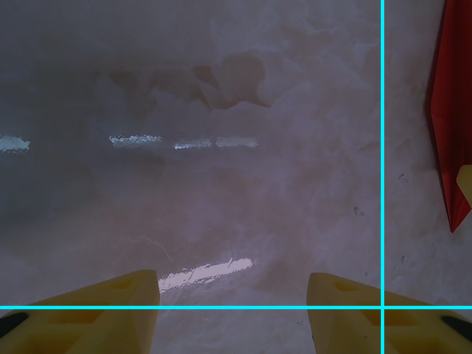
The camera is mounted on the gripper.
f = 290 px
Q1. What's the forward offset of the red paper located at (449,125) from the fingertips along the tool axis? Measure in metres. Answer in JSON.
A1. {"value_m": 0.157}

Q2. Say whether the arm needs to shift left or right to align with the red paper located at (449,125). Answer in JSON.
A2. {"value": "right"}

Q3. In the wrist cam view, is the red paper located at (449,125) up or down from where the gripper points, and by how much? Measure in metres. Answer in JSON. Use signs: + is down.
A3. {"down_m": -0.010}

